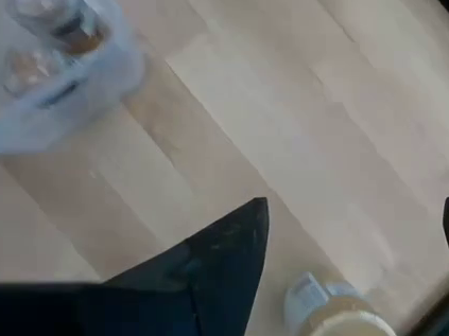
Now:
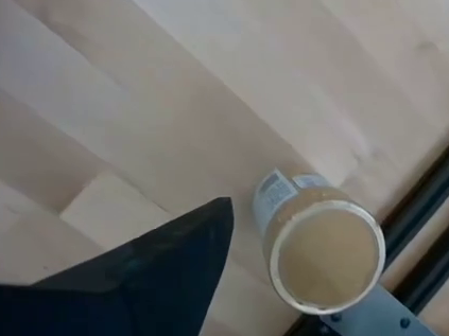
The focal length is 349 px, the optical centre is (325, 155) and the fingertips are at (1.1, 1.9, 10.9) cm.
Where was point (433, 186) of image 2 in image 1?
out of view
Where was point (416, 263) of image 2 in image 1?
out of view
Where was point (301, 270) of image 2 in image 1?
out of view
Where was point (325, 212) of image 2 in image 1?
[352, 322]
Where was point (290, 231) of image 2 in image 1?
out of view
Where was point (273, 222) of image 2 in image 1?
[305, 324]
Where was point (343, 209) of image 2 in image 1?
[369, 321]
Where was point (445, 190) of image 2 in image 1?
out of view
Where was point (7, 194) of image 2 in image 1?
[80, 264]
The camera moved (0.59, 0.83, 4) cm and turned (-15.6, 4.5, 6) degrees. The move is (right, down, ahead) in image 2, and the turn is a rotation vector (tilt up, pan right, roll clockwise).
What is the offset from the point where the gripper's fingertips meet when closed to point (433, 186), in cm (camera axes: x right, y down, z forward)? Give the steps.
In image 1: out of view, so can't triangulate
Depth by eye ≈ 28.9 cm
Right of the camera = (x − centre x) × depth / focal length = (433 − 325) × 28.9 / 349 = 8.9 cm
Down from the camera = (y − centre y) × depth / focal length = (186 − 155) × 28.9 / 349 = 2.6 cm
Offset = (right, down, depth) − fingertips = (8.9, 2.6, 28.9) − (1.1, 1.9, 10.9) = (7.8, 0.7, 18.0) cm
Between the fingers? no
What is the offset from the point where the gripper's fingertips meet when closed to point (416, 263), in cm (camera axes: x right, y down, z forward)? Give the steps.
In image 1: out of view, so can't triangulate
Depth by eye ≈ 30.6 cm
Right of the camera = (x − centre x) × depth / focal length = (416 − 325) × 30.6 / 349 = 8.0 cm
Down from the camera = (y − centre y) × depth / focal length = (263 − 155) × 30.6 / 349 = 9.5 cm
Offset = (right, down, depth) − fingertips = (8.0, 9.5, 30.6) − (1.1, 1.9, 10.9) = (6.9, 7.6, 19.7) cm
Between the fingers? no
